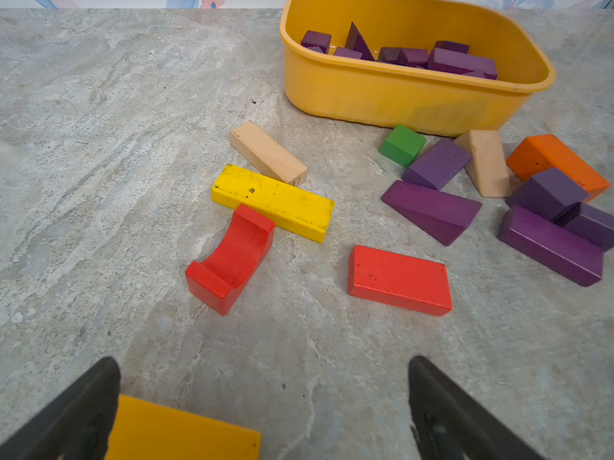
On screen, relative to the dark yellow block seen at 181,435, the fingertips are higher.
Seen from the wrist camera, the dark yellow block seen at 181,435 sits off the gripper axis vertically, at 6.8 cm down.
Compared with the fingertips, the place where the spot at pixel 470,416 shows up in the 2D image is lower.
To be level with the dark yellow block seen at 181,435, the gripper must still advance 1.6 cm.
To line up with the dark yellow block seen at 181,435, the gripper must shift left.
